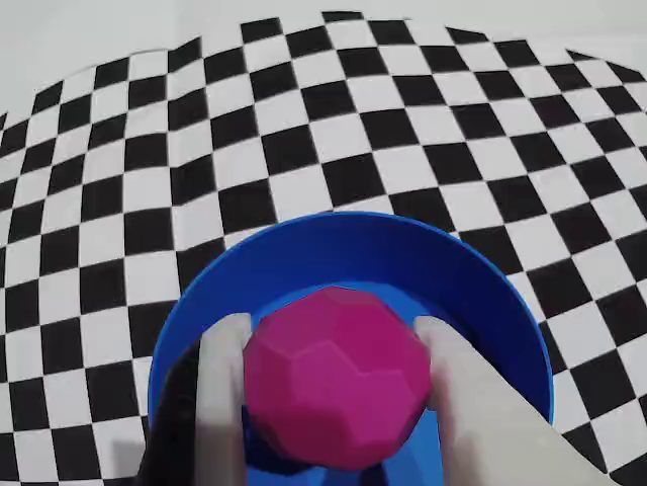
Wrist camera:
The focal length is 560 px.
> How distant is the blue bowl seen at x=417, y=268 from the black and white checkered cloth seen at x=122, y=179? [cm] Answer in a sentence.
From the black and white checkered cloth seen at x=122, y=179 to the blue bowl seen at x=417, y=268 it is 12.4 cm.
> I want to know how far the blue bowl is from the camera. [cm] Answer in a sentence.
Measured from the camera, the blue bowl is 16.8 cm away.
